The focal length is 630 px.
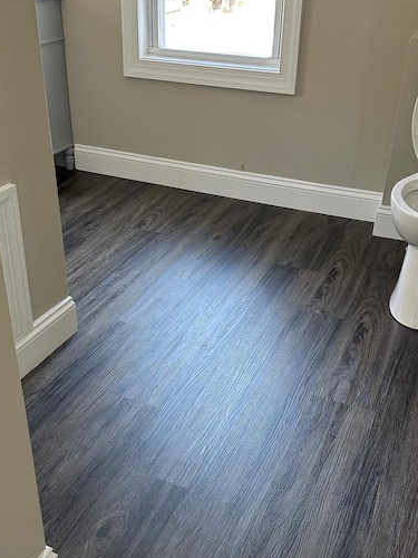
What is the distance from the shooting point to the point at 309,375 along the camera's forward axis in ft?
6.89

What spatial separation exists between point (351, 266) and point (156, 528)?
155 cm

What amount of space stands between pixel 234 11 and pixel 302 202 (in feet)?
3.19

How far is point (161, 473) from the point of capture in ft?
5.61

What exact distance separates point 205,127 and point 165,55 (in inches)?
16.5

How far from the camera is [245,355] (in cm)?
219

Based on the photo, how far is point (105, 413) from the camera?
6.27ft

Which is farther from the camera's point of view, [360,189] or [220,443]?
[360,189]

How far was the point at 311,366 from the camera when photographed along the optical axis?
2.14 metres

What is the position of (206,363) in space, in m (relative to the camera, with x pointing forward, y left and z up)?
(2.14, 0.01, -0.28)

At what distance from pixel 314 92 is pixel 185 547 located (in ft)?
7.06

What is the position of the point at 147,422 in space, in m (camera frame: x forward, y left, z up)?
(1.88, 0.18, -0.43)

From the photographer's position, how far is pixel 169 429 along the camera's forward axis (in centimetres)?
186

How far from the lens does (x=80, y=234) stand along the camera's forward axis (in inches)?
115

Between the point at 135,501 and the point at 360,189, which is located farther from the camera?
the point at 360,189

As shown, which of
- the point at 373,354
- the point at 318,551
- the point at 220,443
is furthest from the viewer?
the point at 373,354

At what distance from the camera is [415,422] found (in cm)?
192

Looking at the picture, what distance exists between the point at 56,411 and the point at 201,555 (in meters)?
0.66

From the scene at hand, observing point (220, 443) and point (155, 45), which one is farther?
point (155, 45)

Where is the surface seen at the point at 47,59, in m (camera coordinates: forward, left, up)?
(3.24, 0.84, 1.13)

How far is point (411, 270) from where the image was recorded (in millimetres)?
2319

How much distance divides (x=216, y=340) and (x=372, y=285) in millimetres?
761

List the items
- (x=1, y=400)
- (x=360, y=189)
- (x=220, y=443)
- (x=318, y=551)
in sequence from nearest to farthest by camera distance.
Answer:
(x=1, y=400) → (x=318, y=551) → (x=220, y=443) → (x=360, y=189)
